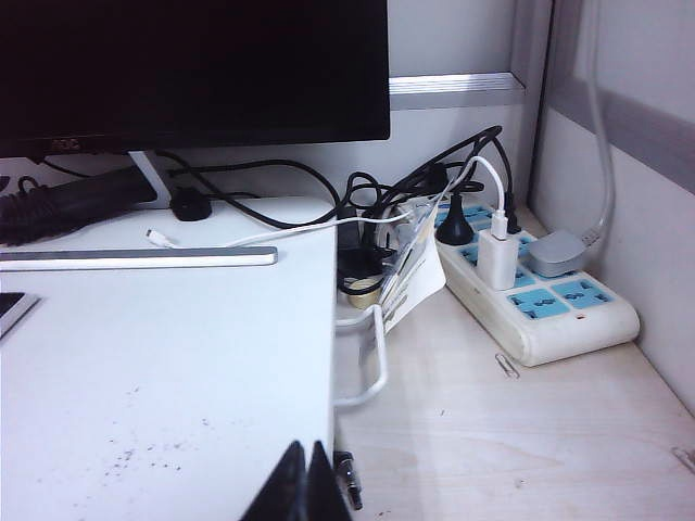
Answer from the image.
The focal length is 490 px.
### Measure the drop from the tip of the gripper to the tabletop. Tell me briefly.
The tips are 16.4 cm up.

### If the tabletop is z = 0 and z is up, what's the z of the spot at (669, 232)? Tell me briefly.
It's 9.2 cm up.

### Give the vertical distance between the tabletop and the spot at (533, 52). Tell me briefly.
Its height is 18.2 cm.

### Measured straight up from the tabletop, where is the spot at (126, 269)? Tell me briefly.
Its height is 5.3 cm.

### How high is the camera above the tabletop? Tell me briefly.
It's 24.1 cm up.

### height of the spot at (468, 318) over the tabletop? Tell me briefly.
Its height is 0.0 cm.

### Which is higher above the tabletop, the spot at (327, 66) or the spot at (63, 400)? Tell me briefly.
It's the spot at (327, 66).

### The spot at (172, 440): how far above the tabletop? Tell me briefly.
Its height is 5.3 cm.

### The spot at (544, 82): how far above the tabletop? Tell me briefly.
It's 15.0 cm up.

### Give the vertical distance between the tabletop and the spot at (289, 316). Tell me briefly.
It's 5.3 cm up.

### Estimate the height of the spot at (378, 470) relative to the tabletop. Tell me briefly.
It's 0.0 cm up.

